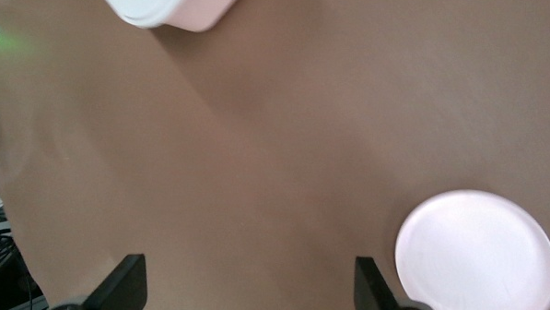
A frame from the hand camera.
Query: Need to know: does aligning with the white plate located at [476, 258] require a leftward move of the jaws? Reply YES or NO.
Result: NO
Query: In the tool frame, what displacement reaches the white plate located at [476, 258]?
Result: 274 millimeters right / 135 millimeters down / 282 millimeters forward
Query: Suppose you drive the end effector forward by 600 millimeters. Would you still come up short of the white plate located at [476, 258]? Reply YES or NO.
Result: NO
